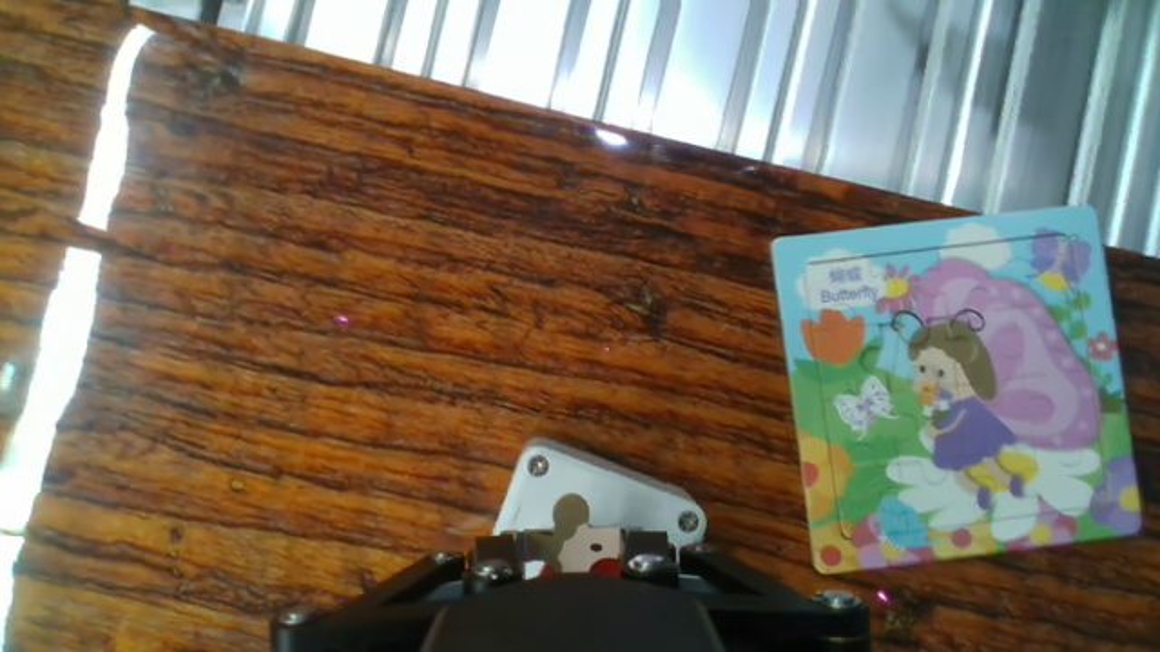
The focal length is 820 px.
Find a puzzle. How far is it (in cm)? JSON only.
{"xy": [948, 326], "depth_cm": 36.5}
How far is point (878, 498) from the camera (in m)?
0.362
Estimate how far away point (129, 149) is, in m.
0.359
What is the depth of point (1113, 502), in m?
0.366
